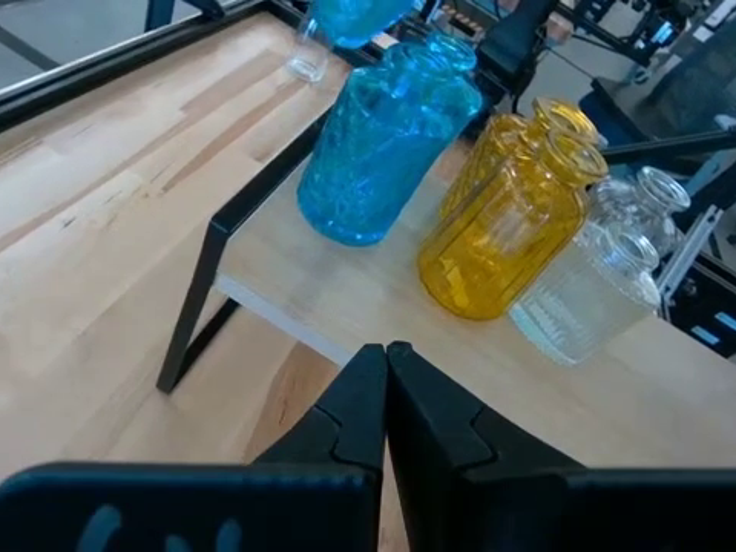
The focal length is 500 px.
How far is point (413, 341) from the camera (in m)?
0.275
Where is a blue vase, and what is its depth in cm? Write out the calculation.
Position in the image: (407, 106)
Opposite edges: (314, 226), (441, 56)
Size in the image = sqrt((441 - 314)**2 + (226 - 56)**2) = 212 px
Real size ~ 11.5 cm
Depth = focal length * real size / size in the image = 500 * 11.5 / 212 = 27.1 cm
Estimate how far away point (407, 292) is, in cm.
29.6
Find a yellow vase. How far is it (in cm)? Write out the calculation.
Position in the image: (512, 224)
Opposite edges: (445, 308), (575, 139)
Size in the image = sqrt((575 - 445)**2 + (308 - 139)**2) = 213 px
Real size ~ 11.4 cm
Depth = focal length * real size / size in the image = 500 * 11.4 / 213 = 26.8 cm
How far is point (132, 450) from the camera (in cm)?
32.2
